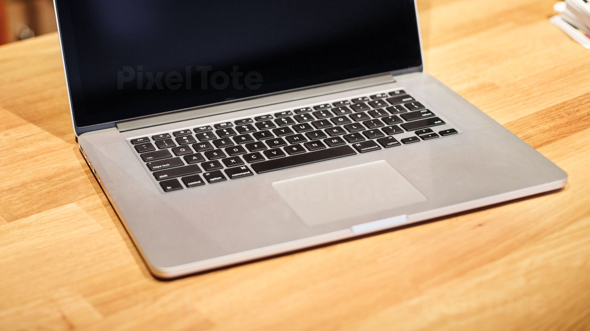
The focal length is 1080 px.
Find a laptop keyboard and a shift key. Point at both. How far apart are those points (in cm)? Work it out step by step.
Laptop keyboard: pixel (286, 139), depth: about 93.7 cm
Shift key: pixel (176, 171), depth: about 89.3 cm
Gap across the image: about 9.7 cm
Depth gap = 93.7 - 89.3 = 4.4 cm
Distance = sqrt(gap across the image^2 + depth gap^2) = sqrt(9.7^2 + 4.4^2) = 10.7 cm
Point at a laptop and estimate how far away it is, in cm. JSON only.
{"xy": [259, 56], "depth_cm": 100.2}
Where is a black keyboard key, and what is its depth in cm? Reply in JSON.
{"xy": [302, 159], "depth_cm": 90.9}
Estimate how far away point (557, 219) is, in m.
0.850
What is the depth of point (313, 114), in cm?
97.1
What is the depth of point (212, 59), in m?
0.989
